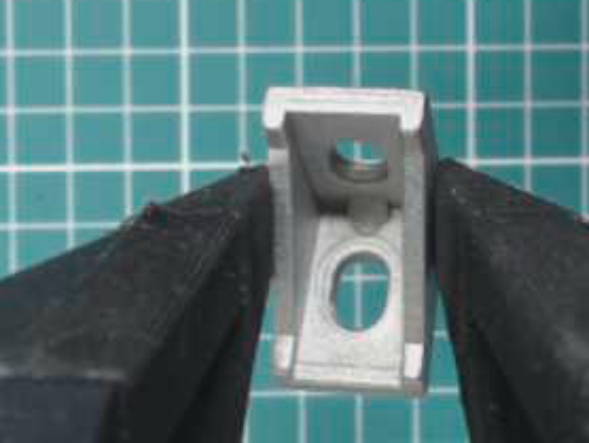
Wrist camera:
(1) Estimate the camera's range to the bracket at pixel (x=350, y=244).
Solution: 166 mm.
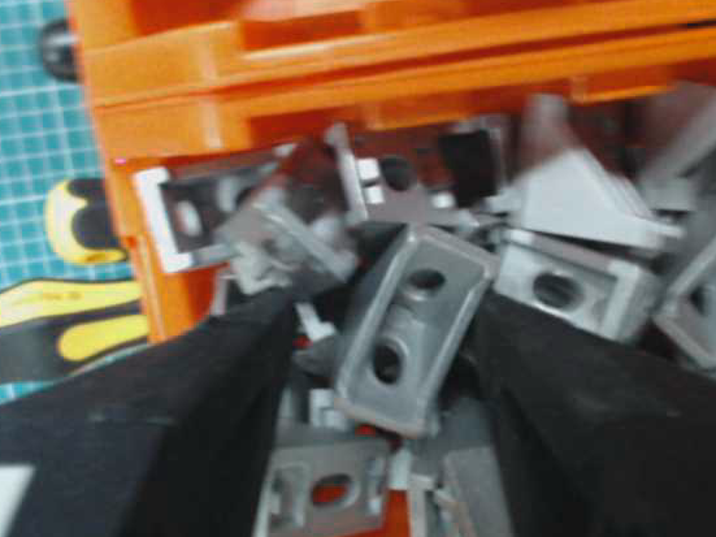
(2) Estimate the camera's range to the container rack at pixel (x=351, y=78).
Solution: 138 mm.
